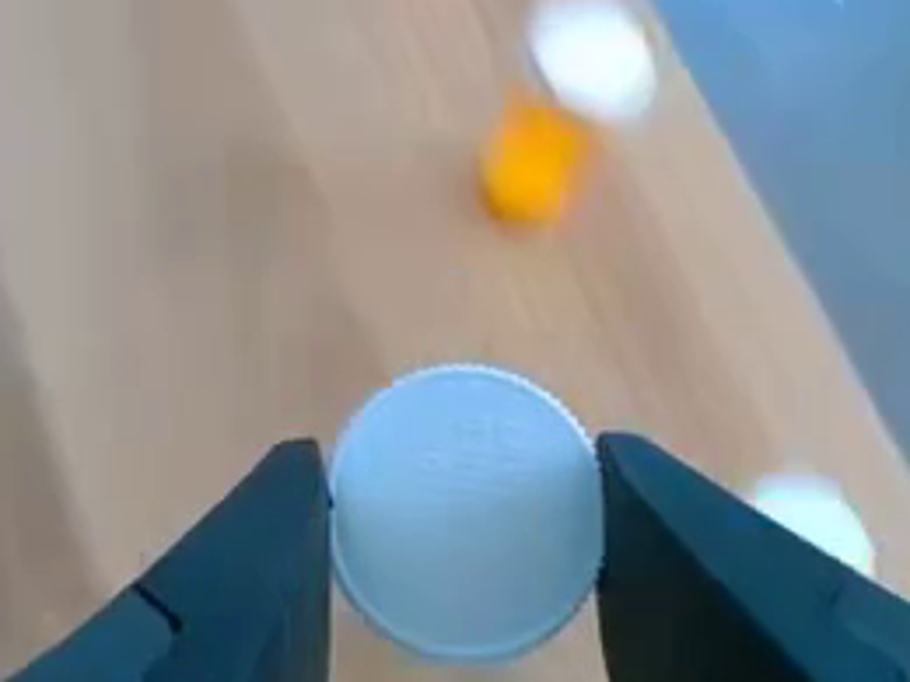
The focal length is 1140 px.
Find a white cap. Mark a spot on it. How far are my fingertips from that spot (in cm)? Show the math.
Where the fingertips would meet: pixel (467, 482), depth: about 10.9 cm
White cap: pixel (463, 477), depth: about 9.8 cm
Forward = object depth - fingertip depth = 9.8 - 10.9 = -1.1 cm
Right of the fingertips: about -0.1 cm
Down from the fingertips: about -0.2 cm
Distance = sqrt(forward^2 + right^2 + down^2) = sqrt((-1.1)^2 + (-0.1)^2 + (-0.2)^2) = 1.1 cm
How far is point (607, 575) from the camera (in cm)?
9.5
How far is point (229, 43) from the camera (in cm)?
29.9
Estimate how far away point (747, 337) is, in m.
0.287
